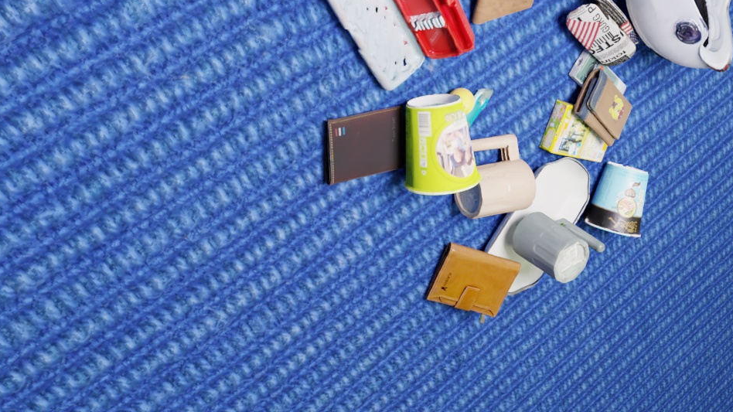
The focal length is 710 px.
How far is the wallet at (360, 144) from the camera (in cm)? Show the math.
Edges: (401, 105), (328, 183)
Actual size ≈ 14.8 cm
Size in pixels = √((401 − 328)² + (183 − 105)²) = 107 px
Depth = focal length × actual size ÷ size in pixels = 710 × 14.8 ÷ 107 = 98.2 cm
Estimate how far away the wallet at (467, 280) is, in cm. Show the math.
Edges: (436, 268), (508, 290)
Actual size ≈ 12.4 cm
Size in pixels = √((508 − 436)² + (290 − 268)²) = 75 px
Depth = focal length × actual size ÷ size in pixels = 710 × 12.4 ÷ 75 = 117.4 cm
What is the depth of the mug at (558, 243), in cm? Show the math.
Edges: (518, 221), (585, 265)
Actual size ≈ 13.4 cm
Size in pixels = √((585 − 518)² + (265 − 221)²) = 80 px
Depth = focal length × actual size ÷ size in pixels = 710 × 13.4 ÷ 80 = 118.9 cm
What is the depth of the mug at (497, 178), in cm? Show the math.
Edges: (495, 136), (495, 214)
Actual size ≈ 12.4 cm
Size in pixels = 214 − 136 = 78 px
Depth = focal length × actual size ÷ size in pixels = 710 × 12.4 ÷ 78 = 112.9 cm
